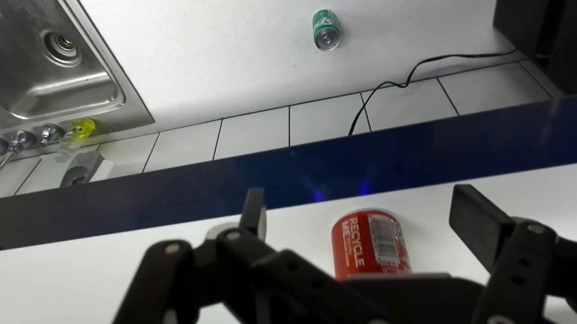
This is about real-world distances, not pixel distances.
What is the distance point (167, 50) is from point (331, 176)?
739mm

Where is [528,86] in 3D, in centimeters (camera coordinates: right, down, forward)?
(57.8, -18.2, 82.2)

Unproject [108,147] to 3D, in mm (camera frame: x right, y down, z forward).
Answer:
(-547, -43, 1058)

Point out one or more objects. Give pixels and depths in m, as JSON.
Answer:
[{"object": "can", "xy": [371, 242], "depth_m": 0.246}]

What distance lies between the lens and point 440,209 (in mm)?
269

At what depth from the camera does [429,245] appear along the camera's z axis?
30.2 centimetres

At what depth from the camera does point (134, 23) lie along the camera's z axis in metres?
0.823

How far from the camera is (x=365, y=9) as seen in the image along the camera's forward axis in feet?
2.621

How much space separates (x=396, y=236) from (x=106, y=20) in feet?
2.806

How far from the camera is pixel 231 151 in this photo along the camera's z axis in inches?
35.71

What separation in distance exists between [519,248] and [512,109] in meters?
0.245

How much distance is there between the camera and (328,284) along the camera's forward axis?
83 mm

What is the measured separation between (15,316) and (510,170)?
21.15 inches

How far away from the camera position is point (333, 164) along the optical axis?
293 millimetres

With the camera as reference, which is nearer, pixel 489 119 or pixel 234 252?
pixel 234 252

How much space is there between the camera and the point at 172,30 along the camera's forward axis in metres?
0.835

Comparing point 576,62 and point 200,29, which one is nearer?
point 576,62

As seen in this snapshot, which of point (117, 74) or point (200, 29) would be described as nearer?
point (200, 29)
